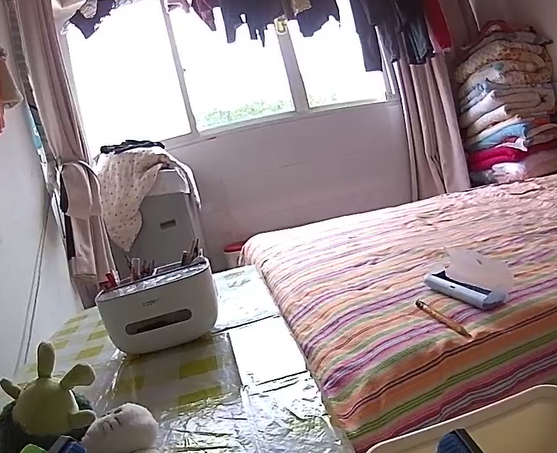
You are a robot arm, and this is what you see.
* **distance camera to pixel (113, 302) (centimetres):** 67.0
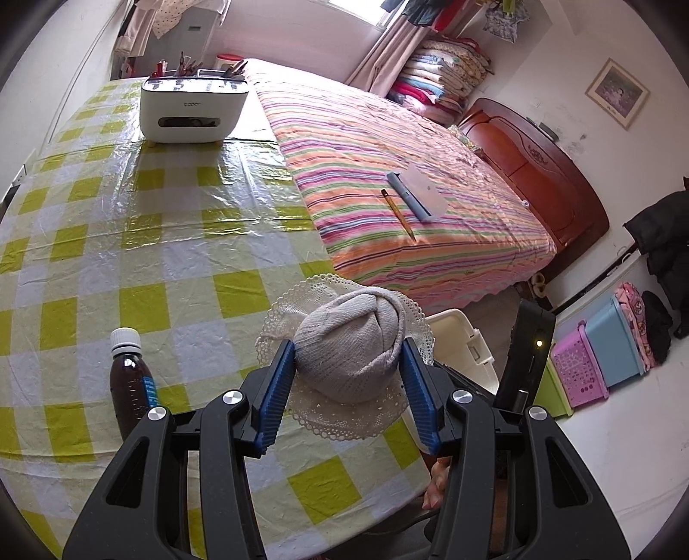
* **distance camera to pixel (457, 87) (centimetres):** 196.4
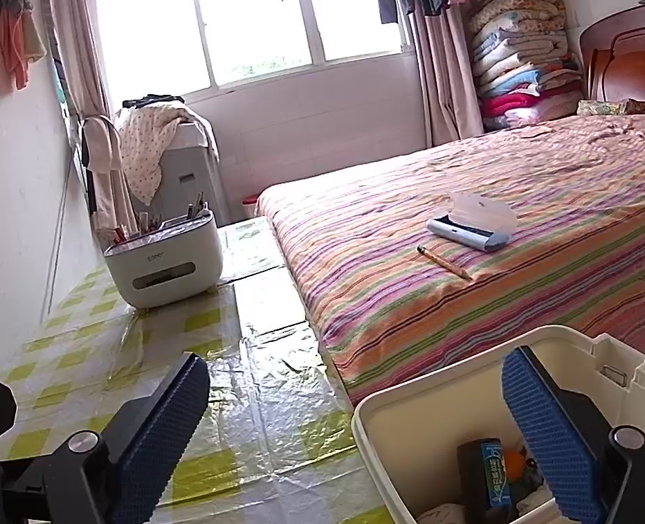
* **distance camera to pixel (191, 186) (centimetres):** 229.1
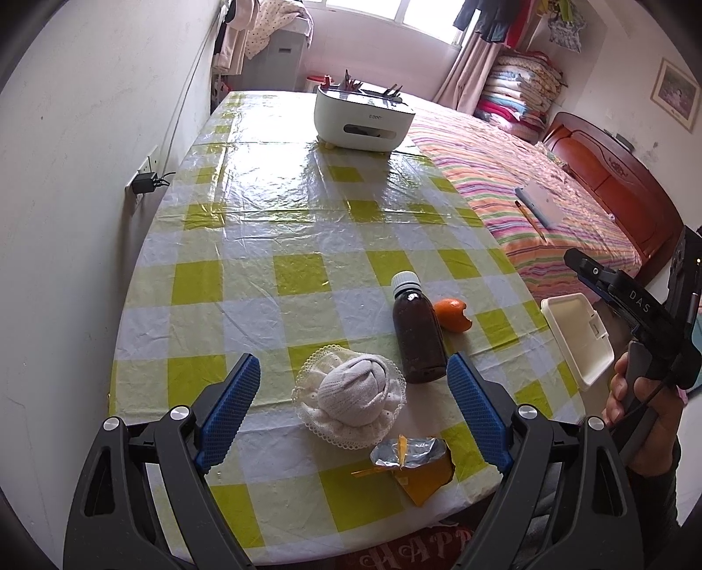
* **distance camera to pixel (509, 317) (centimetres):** 33.0
